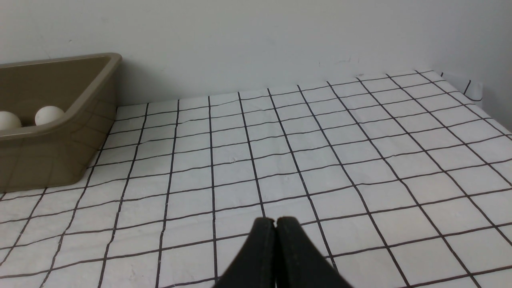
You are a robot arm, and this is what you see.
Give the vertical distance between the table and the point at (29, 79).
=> 7.3 cm
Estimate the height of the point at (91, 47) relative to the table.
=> 10.1 cm
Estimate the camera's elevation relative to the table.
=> 24.6 cm
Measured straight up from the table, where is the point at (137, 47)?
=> 9.3 cm
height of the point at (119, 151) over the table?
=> 0.0 cm
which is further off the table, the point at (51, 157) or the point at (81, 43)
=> The point at (81, 43)
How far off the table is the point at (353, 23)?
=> 9.2 cm
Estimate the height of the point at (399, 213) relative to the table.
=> 0.0 cm
